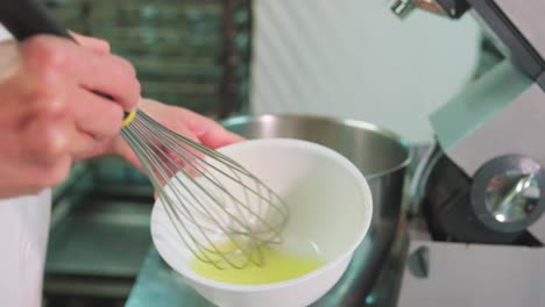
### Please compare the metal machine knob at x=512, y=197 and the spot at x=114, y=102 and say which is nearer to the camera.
the spot at x=114, y=102

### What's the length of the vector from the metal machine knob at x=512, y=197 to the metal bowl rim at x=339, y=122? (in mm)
approx 277 mm

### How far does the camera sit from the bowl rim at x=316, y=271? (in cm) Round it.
67 cm from the camera.

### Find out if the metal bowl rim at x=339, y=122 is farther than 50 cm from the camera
yes

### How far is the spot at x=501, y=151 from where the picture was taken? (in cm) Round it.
Approximately 74 cm.

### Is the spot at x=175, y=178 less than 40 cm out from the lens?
no

